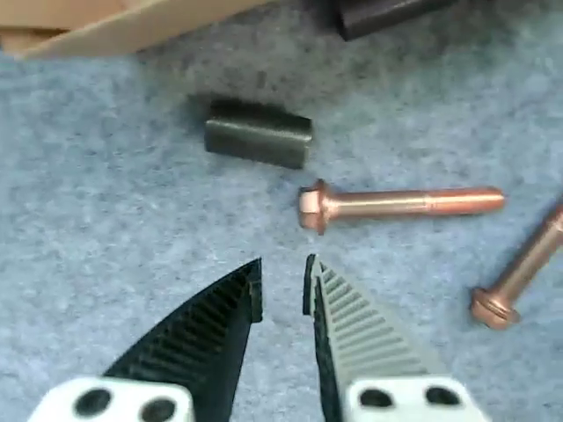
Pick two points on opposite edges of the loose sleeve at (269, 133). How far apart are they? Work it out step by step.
Actual size ≈ 3.5 cm
Opposite edges: (205, 121), (311, 142)
Apparent size = √((311 − 205)² + (142 − 121)²) = 108 px
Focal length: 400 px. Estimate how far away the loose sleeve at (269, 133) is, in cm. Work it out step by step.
Depth = focal length × actual size ÷ apparent size = 400 × 3.5 ÷ 108 = 13.0 cm
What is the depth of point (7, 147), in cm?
14.7
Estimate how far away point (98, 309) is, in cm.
17.4
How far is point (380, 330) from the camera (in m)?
0.095
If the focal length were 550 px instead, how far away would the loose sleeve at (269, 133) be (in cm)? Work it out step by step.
Depth = focal length × actual size ÷ apparent size = 550 × 3.5 ÷ 108 = 17.8 cm
